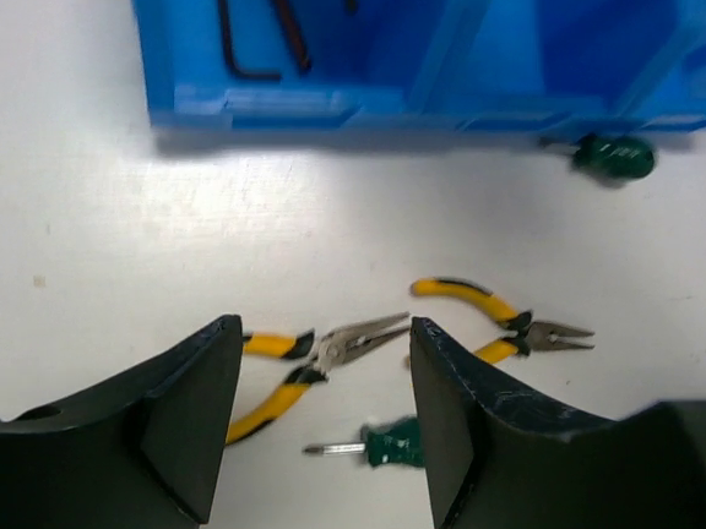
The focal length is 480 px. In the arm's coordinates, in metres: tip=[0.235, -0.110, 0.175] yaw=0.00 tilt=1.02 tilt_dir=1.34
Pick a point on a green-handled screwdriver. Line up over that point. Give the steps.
Green-handled screwdriver: at (387, 442)
Spot straight below the gripper: (245, 323)
Offset right in the image ≈ 0.088 m
Offset up in the image ≈ -0.075 m
Image right, in the arm's axes = (cos(yaw), sin(yaw)) = (cos(0.00), sin(0.00)) = (1.000, 0.000)
Image up, in the arm's axes = (-sin(yaw), cos(yaw)) = (0.000, 1.000)
Move = offset right × image right + offset up × image up = 0.088 × (1.000, 0.000) + (-0.075) × (0.000, 1.000) = (0.088, -0.075) m
Goal = tip + move = (0.235, -0.110) + (0.088, -0.075) = (0.323, -0.185) m
Distance to move = √(0.088² + (-0.075)²) = 0.116 m
Already lined up (within 0.02 m)? 0.116 ≥ 0.02, so no
